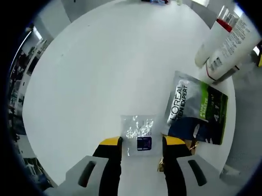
What's the depth of the white bench located at column 102, row 61 in this frame in centimeters? Leave out the unit.
=> 16.0
Is distance camera to pixel column 88, row 114 smaller than 20cm? Write 1 for yes and 0 for no.
=> 1
Taking 6cm as the threshold, is the flat green-and-dark pouch located at column 196, row 110 beyond it from the camera? Write 1 for yes and 0 for no.
=> 1
Report the depth difference of pixel column 172, row 35 with respect to pixel column 196, row 89. Use centimeters. Leave out the unit.
=> 4.7
What's the depth to pixel column 102, row 86 in centimeters? Leave out the unit.
=> 14.5
What's the depth to pixel column 152, row 59 in centimeters? Leave out the unit.
=> 15.7
Is pixel column 104, row 144 or pixel column 74, row 143 the nearer one?
=> pixel column 104, row 144
Measure the white bench located at column 102, row 61 to the flat green-and-dark pouch located at column 196, row 110, straight line. Use centimeters. Leave out the unit.
=> 21.0
